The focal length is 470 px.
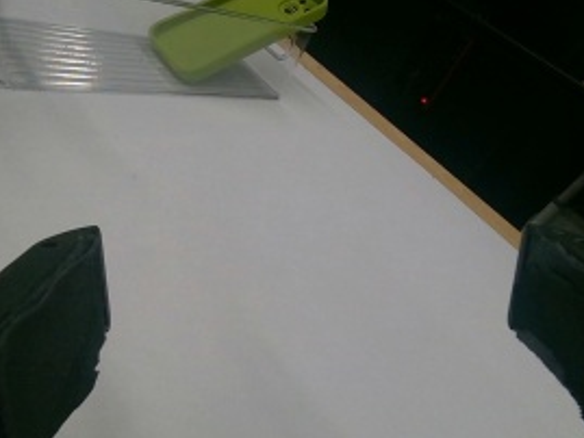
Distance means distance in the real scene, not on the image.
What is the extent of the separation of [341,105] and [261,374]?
1.201 feet

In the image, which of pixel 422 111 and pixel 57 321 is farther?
pixel 422 111

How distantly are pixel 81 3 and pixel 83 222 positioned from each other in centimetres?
14.4

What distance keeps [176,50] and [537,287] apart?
0.33m

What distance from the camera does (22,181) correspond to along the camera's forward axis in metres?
0.23

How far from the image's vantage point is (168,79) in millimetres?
373

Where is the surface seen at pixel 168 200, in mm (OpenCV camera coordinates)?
(-73, -11, 274)

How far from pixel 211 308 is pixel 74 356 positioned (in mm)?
151

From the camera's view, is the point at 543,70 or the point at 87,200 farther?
the point at 543,70

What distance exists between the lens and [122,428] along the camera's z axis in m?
0.17

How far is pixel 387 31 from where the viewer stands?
1.57m

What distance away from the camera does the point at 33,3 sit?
0.27 m

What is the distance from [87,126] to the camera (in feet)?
0.95

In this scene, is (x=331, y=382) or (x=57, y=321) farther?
(x=331, y=382)

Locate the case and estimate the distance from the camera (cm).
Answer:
(237, 22), 36.8 cm

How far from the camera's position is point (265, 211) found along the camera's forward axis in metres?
0.31

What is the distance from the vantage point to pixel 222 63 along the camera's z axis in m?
0.39

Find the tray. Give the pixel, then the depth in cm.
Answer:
(90,59), 32.0 cm

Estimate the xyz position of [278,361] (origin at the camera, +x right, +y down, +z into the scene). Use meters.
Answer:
(-0.006, 0.068, 0.225)
